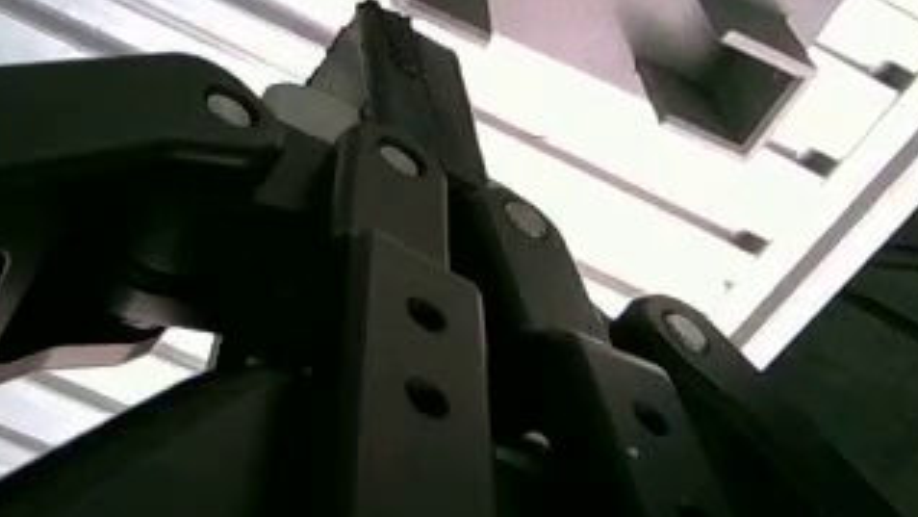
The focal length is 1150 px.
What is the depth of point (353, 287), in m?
0.093
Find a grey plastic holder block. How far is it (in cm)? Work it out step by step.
Pixel: (757, 73)
Opposite edges: (689, 129), (764, 9)
Apparent size = √((764 − 689)² + (129 − 9)²) = 142 px
True size ≈ 4.4 cm
Depth = focal length × true size / apparent size = 1150 × 4.4 / 142 = 35.6 cm
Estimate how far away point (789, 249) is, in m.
0.428
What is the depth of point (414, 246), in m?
0.106
